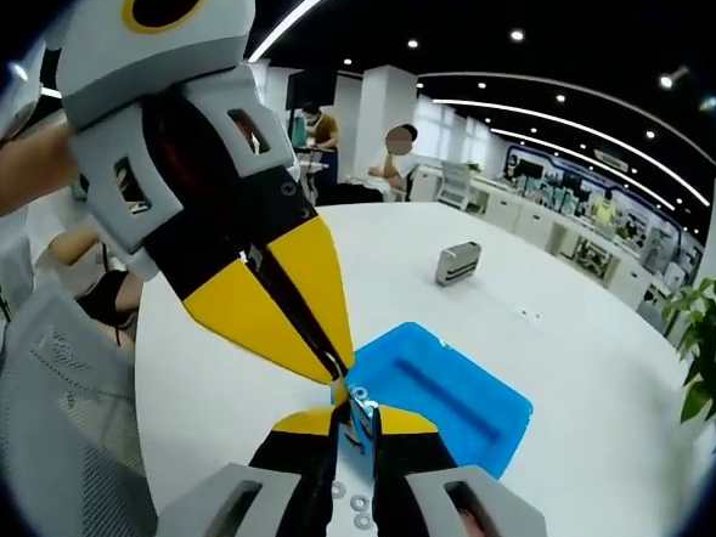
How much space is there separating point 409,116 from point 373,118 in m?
0.556

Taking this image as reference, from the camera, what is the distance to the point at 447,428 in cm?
20.6

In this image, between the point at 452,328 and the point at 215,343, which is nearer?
the point at 215,343

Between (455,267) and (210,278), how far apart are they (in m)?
0.444

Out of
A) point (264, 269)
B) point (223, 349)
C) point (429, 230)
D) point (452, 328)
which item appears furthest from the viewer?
point (429, 230)

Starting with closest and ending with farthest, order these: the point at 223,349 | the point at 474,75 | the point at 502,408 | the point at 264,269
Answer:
the point at 264,269
the point at 502,408
the point at 223,349
the point at 474,75

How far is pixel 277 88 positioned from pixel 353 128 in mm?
1505

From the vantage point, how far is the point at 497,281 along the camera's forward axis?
1.658 ft

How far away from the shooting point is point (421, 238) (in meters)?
0.666

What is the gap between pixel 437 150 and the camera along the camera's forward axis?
4.667 metres

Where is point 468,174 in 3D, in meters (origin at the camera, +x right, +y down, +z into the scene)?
(1.160, -0.999, 2.404)

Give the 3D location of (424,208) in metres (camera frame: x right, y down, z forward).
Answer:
(0.266, -0.241, 0.984)

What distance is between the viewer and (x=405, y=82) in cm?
301.8

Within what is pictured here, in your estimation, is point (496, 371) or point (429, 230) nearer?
point (496, 371)

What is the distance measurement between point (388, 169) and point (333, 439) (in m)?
2.208

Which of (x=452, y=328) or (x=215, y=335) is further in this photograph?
(x=452, y=328)

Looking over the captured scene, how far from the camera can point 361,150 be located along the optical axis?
3.652 metres

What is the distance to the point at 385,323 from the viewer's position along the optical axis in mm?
349

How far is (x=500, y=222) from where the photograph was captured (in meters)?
2.245

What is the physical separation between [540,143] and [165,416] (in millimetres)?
6673

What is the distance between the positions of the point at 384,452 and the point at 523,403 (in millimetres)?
197

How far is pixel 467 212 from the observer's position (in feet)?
8.439

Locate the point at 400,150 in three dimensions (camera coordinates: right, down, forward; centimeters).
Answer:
(35.9, -100.1, 198.9)
